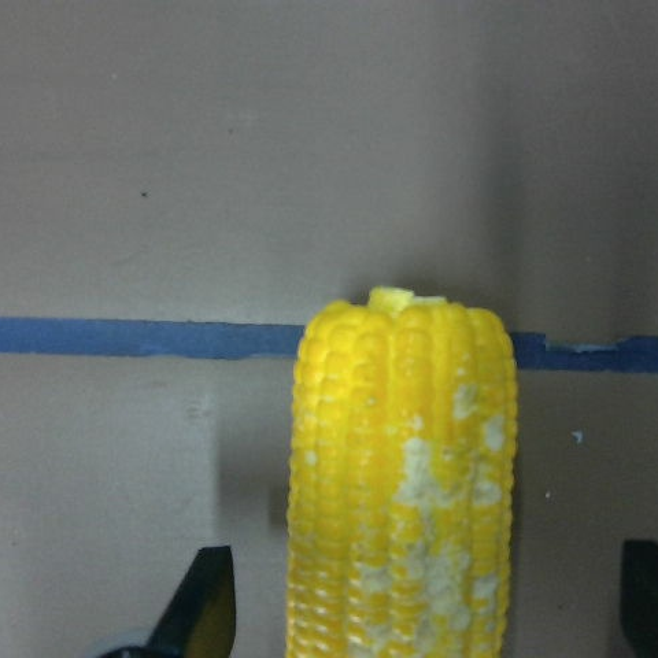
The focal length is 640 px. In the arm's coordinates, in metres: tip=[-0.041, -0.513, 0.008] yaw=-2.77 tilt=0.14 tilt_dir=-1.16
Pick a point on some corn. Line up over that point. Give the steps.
Corn: at (405, 410)
Spot straight below the gripper: (423, 559)
Error right in the picture ≈ -0.005 m
Error up in the picture ≈ 0.040 m
Picture right, in the arm's axes = (cos(yaw), sin(yaw)) = (cos(-2.77), sin(-2.77)) = (-0.932, -0.363)
Picture up, in the arm's axes = (-sin(yaw), cos(yaw)) = (0.363, -0.932)
Move = error right * picture right + error up * picture up = -0.005 * (-0.932, -0.363) + 0.040 * (0.363, -0.932) = (0.019, -0.035) m
Target = tip + move = (-0.041, -0.513) + (0.019, -0.035) = (-0.022, -0.548) m
Length of the move = sqrt(0.019^2 + (-0.035)^2) = 0.040 m
Lined up already (within 0.02 m)? 0.040 >= 0.02, so no
